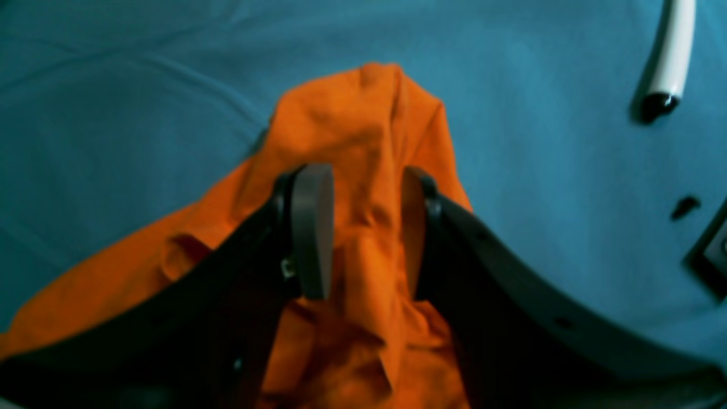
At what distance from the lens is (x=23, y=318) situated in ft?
0.617

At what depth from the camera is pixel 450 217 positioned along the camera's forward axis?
8.4 centimetres

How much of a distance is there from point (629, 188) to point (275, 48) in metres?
0.237

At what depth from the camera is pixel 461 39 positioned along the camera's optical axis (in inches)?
7.83

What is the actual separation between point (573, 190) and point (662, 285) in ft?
0.237

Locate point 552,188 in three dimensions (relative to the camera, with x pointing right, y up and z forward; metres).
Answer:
(0.113, 0.010, 0.186)

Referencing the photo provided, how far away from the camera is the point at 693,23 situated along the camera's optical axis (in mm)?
185

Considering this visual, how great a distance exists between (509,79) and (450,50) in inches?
1.64

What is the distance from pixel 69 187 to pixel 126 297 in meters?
0.090

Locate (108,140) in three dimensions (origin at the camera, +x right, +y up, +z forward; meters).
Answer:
(-0.172, 0.043, 0.207)

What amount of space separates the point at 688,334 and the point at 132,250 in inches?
13.08

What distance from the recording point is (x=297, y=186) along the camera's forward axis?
8.8 cm

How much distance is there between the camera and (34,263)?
204 millimetres

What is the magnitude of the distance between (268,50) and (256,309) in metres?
0.184

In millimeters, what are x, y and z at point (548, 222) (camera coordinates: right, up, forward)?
(109, -10, 184)

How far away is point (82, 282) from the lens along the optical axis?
191mm

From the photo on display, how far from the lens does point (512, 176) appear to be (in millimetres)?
188

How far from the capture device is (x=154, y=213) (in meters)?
0.202
